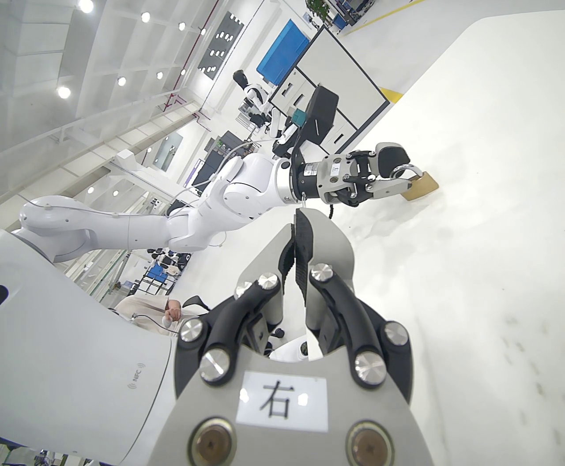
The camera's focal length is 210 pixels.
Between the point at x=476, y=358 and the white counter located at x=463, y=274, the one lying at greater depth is the white counter located at x=463, y=274.
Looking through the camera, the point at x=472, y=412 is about 14.3 centimetres away.
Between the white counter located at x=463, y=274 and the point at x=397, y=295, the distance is 7.7 centimetres.
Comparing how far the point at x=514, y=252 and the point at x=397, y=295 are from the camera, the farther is the point at x=397, y=295.
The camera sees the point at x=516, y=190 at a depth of 19.9 centimetres.
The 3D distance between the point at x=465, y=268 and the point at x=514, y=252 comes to 4.4 centimetres.
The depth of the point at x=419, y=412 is 17.6 centimetres.
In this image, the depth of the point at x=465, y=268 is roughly 20.9 centimetres.
